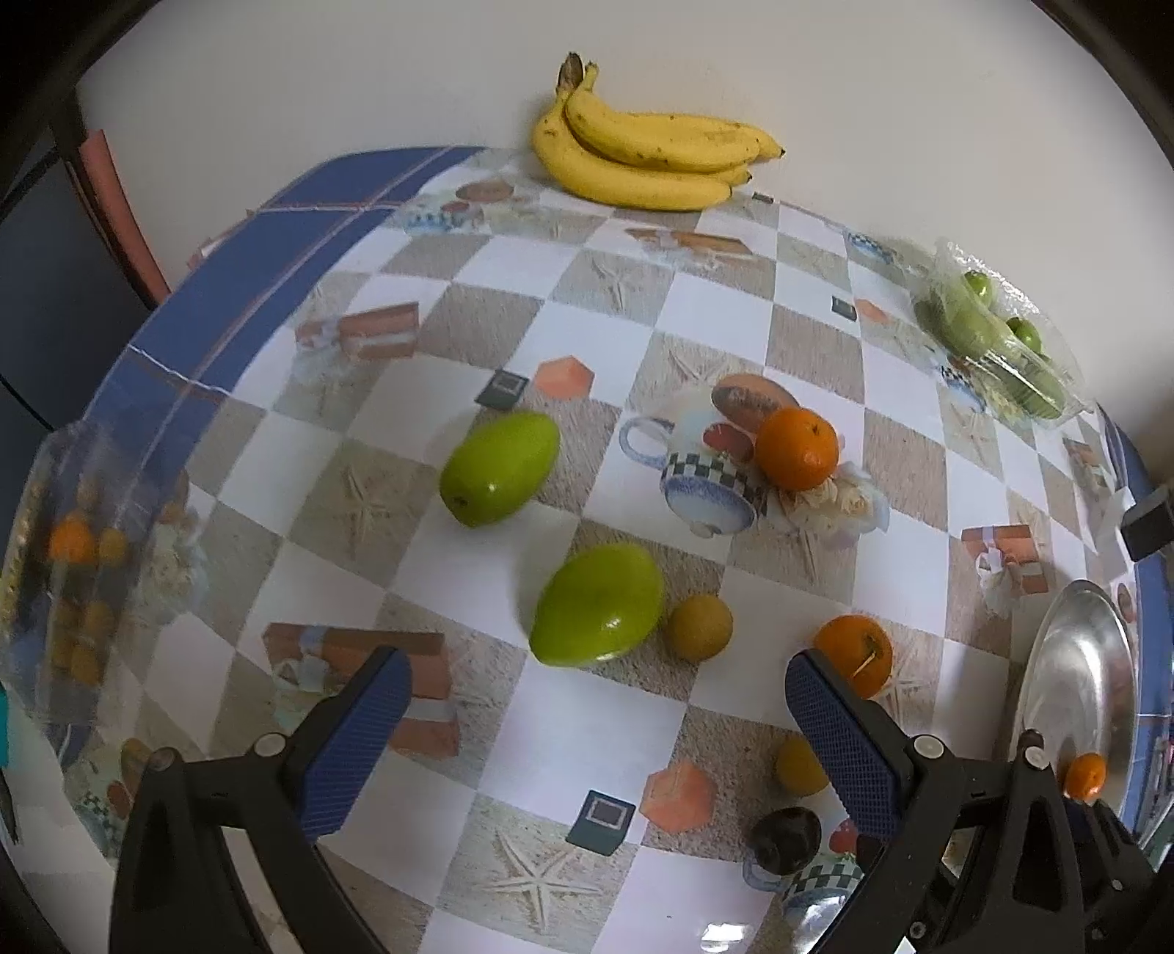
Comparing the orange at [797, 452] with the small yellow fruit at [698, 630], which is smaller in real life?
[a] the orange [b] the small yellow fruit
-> b
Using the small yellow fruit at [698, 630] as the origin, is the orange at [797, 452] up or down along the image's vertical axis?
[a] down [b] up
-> b
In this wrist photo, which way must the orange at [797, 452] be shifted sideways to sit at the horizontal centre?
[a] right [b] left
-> b
